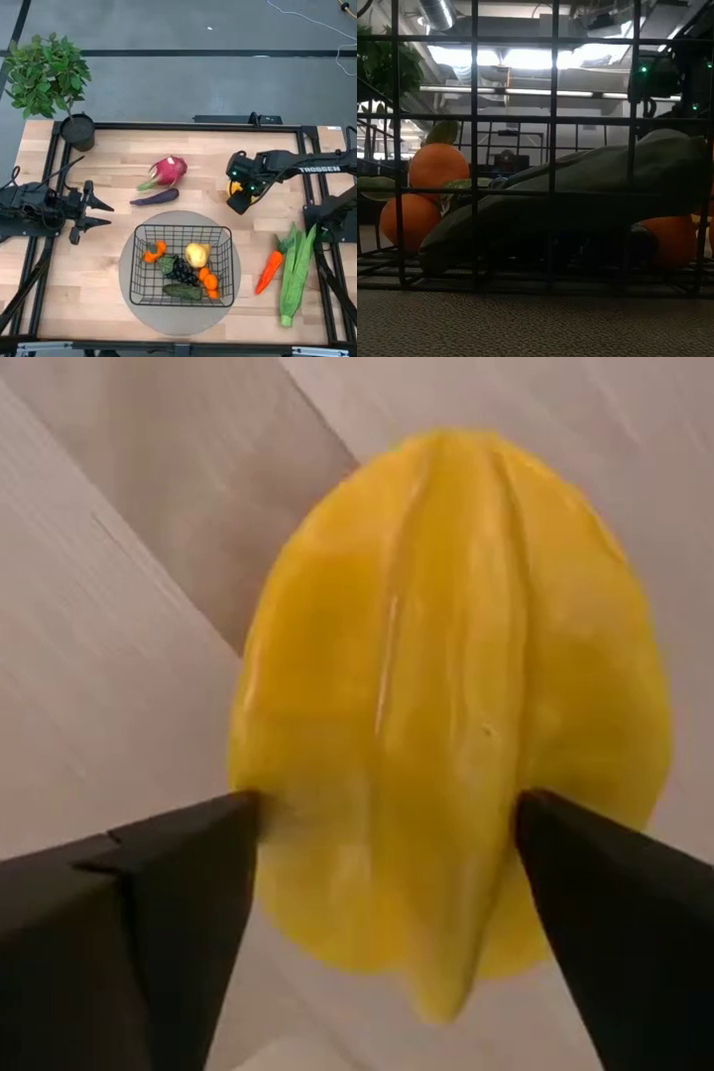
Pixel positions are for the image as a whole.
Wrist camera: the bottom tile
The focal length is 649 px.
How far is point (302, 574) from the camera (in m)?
0.10
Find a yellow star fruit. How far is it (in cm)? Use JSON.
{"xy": [449, 714], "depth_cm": 9.9}
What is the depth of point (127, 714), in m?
0.15
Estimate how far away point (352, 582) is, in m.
0.10
